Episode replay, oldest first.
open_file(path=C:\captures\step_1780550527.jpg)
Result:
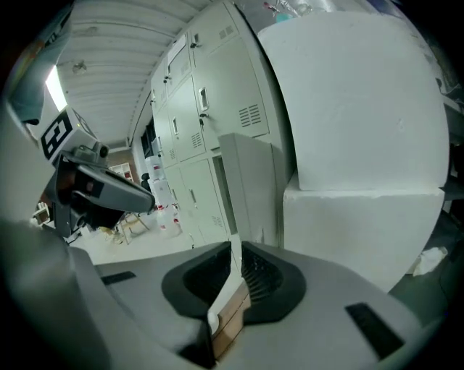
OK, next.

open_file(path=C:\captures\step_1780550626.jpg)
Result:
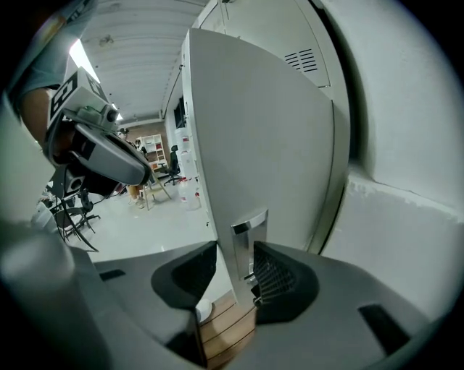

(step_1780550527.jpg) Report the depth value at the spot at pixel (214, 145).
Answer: Around 16 inches
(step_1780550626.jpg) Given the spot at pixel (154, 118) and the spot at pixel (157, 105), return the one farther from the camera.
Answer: The spot at pixel (154, 118)
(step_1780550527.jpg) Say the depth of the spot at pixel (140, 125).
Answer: Around 95 inches
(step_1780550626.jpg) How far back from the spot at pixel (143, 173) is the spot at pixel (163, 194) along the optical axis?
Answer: Around 91 inches
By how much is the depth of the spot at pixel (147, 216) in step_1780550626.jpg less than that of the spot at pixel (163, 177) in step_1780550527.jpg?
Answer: 14 inches
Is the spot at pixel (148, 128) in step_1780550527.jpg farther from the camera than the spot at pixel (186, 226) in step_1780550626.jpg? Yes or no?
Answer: Yes
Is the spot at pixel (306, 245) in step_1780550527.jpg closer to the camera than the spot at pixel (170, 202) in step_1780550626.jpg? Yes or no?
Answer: Yes
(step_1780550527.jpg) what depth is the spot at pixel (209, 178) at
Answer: Around 21 inches
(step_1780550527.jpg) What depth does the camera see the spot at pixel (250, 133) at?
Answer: Around 13 inches
